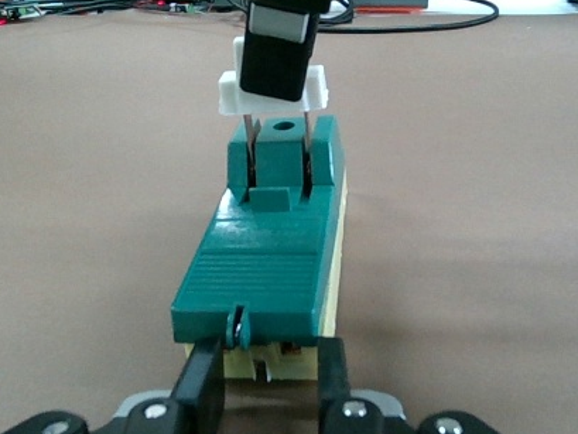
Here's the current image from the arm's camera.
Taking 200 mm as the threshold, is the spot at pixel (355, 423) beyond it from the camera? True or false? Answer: False
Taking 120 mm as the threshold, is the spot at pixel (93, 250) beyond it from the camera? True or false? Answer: True
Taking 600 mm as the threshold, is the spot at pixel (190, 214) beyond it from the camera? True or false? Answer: False
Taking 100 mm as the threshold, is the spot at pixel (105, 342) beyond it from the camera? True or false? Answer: True
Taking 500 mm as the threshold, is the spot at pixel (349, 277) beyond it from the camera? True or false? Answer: False
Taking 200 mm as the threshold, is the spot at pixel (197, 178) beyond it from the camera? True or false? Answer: True
